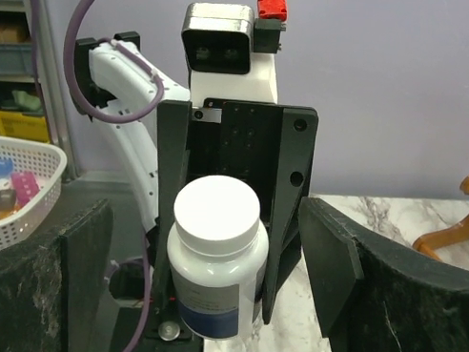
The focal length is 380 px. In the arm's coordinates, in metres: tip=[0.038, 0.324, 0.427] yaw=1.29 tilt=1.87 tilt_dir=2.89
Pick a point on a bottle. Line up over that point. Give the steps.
Bottle: pixel (217, 257)
Spot straight below the gripper: (204, 232)
Gap right in the image ≈ 0.006 m
Gap up in the image ≈ -0.002 m
Image right, in the arm's axes = (cos(yaw), sin(yaw)) = (cos(1.29), sin(1.29)) = (0.277, 0.961)
Image up, in the arm's axes = (-sin(yaw), cos(yaw)) = (-0.961, 0.277)
Move = gap right × image right + gap up × image up = 0.006 × (0.277, 0.961) + (-0.002) × (-0.961, 0.277) = (0.004, 0.005) m
New position = tip + move = (0.038, 0.324) + (0.004, 0.005) = (0.042, 0.329) m
Distance to move = √(0.004² + 0.005²) = 0.006 m
Lined up before moving (within 0.02 m)? 0.006 < 0.02, so yes
